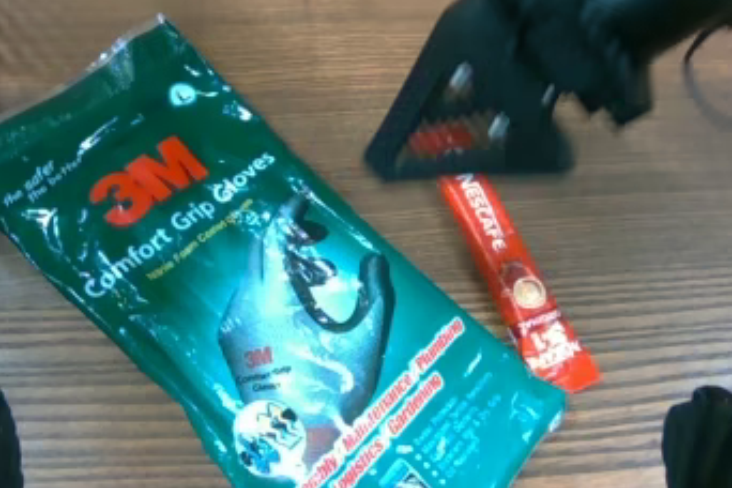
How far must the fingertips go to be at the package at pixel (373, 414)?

21.7 cm.

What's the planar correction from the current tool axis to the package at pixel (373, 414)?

1.0 cm to the right and 15.2 cm down.

